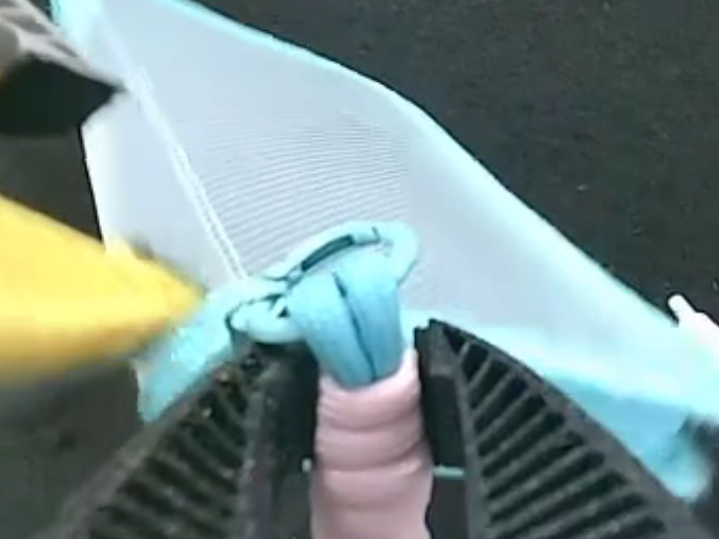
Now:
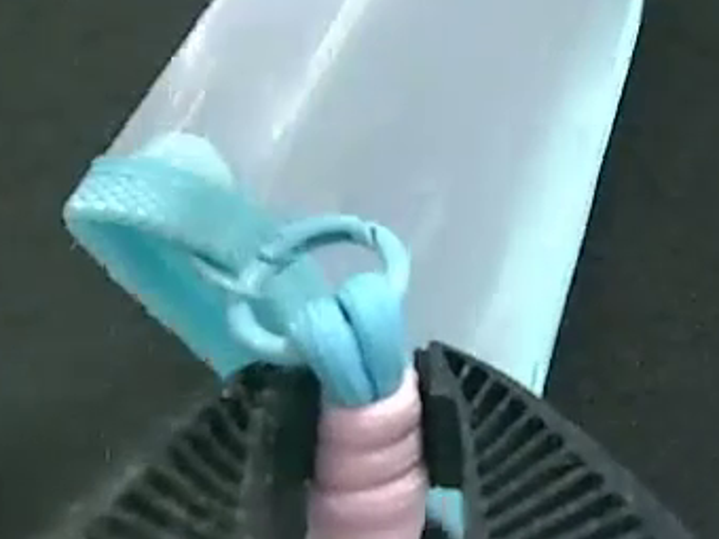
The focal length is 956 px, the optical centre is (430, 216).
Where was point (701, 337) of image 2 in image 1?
hidden
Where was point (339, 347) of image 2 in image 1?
moved
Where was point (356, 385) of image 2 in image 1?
moved
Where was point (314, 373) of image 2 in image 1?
moved
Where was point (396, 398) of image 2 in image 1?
moved
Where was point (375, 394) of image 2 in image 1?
moved
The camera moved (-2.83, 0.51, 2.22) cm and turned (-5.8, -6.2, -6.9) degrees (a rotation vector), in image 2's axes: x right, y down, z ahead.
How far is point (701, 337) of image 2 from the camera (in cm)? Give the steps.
Match in image 1: hidden, so can't triangulate
Estimated depth ≈ 25.3 cm
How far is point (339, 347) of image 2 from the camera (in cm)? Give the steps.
Match in image 1: it moved, so can't triangulate
Estimated depth ≈ 12.5 cm
